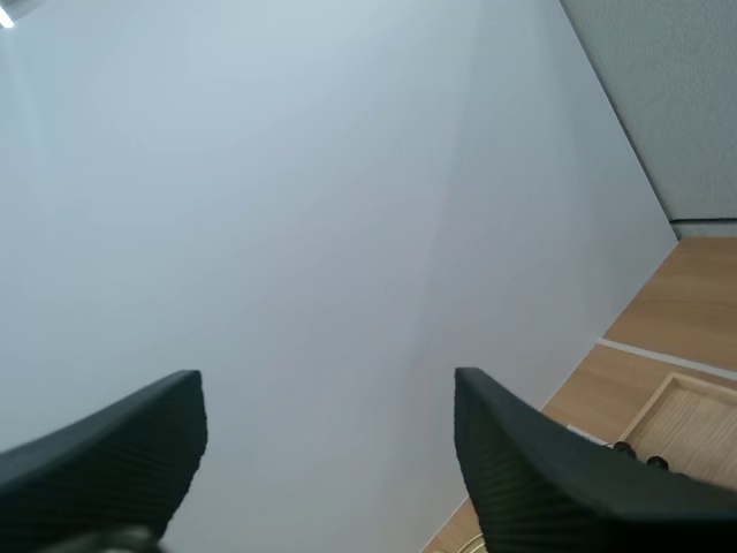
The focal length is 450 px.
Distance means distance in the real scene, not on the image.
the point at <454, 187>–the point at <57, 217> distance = 46 cm
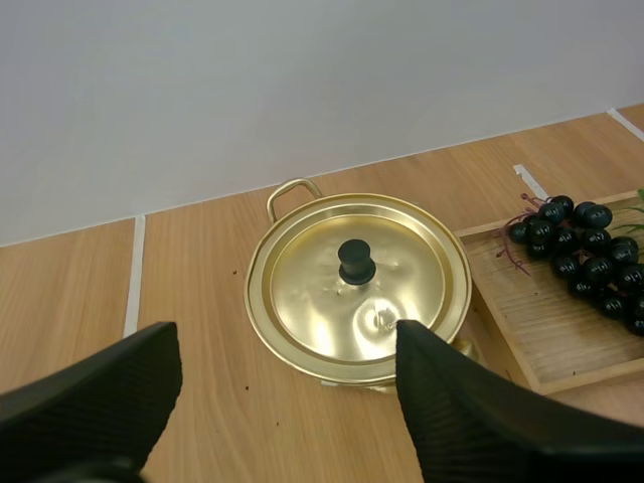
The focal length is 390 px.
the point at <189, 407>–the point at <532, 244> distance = 33 cm
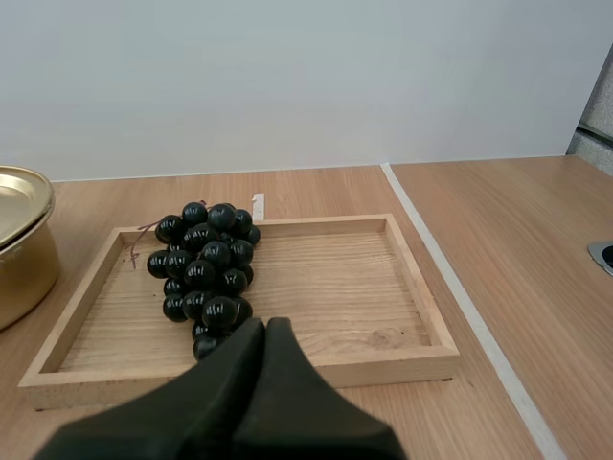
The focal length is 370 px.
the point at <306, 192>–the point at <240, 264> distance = 19 cm
